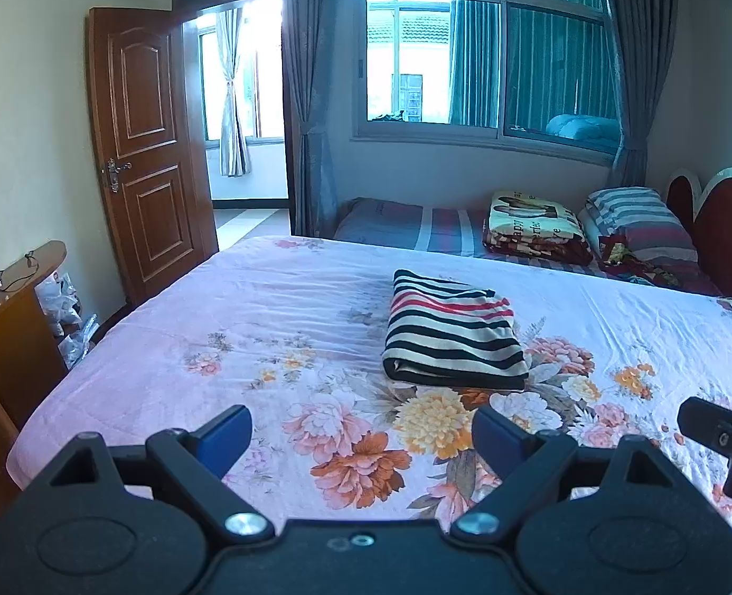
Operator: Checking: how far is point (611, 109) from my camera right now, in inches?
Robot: 79.3 in
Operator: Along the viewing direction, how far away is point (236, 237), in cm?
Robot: 338.5 cm
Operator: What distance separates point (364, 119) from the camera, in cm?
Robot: 223.7 cm
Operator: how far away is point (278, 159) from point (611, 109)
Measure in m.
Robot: 3.133 m
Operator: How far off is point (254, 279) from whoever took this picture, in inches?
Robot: 33.2 in
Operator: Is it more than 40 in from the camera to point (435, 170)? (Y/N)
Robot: Y
